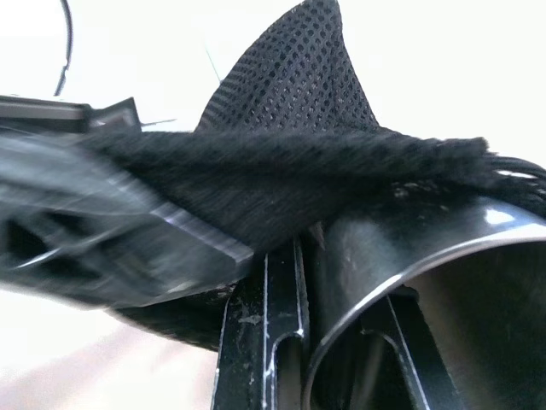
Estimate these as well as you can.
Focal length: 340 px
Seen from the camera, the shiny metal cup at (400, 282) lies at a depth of 55 mm.
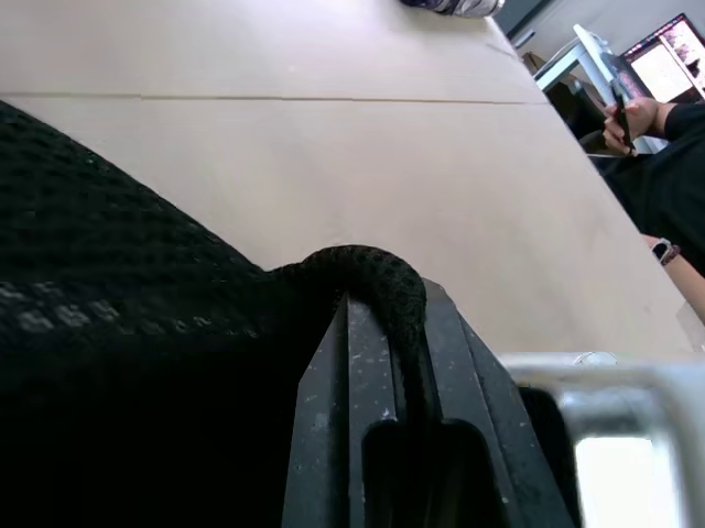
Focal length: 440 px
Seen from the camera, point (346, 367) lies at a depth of 61 mm.
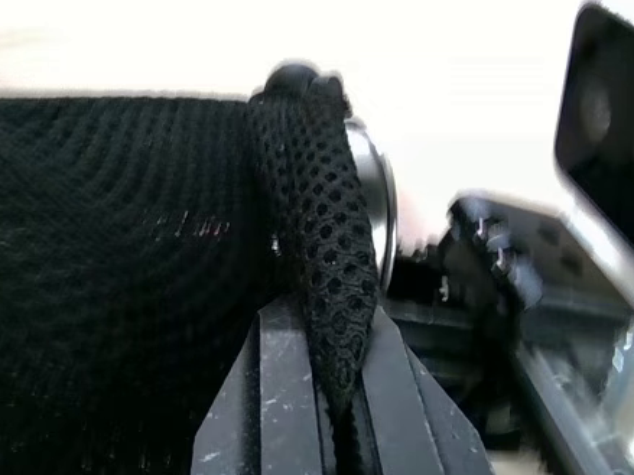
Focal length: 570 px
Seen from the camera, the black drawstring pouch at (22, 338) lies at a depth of 82 mm.
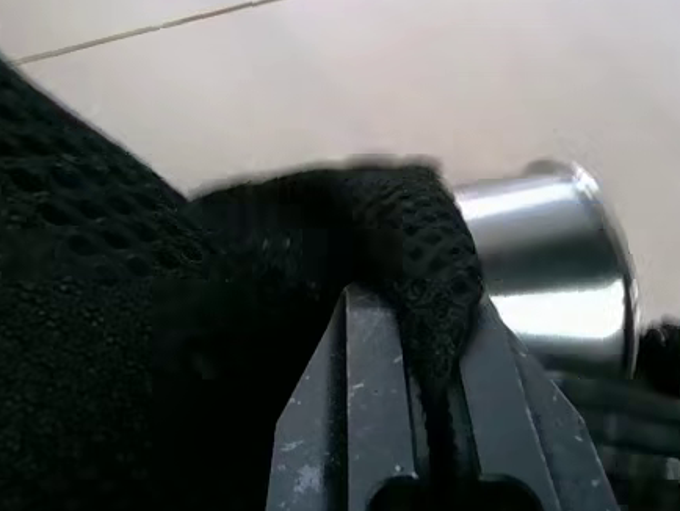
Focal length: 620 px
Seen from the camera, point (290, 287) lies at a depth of 94 mm.
